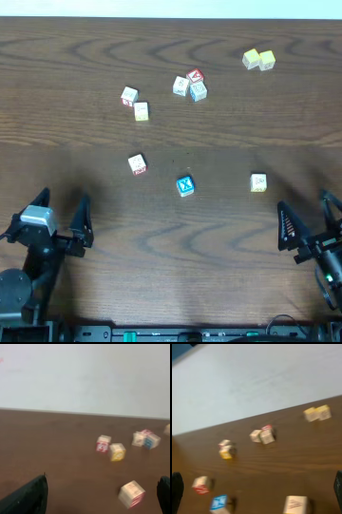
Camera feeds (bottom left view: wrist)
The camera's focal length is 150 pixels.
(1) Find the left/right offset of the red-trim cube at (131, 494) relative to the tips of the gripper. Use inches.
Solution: right 2.0 in
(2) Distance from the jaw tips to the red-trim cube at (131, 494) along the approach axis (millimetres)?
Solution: roughly 125 mm
